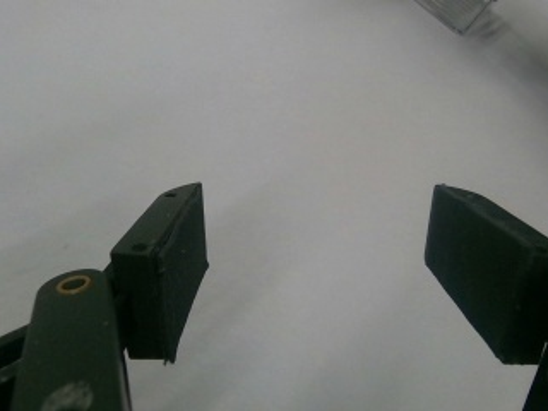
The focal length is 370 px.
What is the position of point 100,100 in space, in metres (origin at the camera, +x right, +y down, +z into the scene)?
(-0.085, -0.052, 0.183)

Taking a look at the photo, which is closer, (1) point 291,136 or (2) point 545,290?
(2) point 545,290

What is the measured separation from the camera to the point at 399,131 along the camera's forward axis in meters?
0.241

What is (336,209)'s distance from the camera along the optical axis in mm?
195

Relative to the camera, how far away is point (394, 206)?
8.20 inches

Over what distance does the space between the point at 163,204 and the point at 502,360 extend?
0.273 ft

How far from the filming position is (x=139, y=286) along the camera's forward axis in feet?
0.239

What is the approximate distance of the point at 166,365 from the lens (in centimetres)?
13.7

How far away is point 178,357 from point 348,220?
0.105 meters

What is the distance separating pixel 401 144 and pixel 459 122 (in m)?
0.066

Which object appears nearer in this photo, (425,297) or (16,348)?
(16,348)

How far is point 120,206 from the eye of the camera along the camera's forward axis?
0.161 m

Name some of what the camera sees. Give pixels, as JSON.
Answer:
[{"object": "clear tray", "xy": [454, 12]}]

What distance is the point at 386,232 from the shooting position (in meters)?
0.198

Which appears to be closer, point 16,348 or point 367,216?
point 16,348

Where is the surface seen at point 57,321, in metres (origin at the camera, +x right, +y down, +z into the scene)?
(-0.035, 0.019, 0.061)

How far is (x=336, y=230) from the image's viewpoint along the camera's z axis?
18.9 centimetres

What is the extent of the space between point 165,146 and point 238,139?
0.126 ft
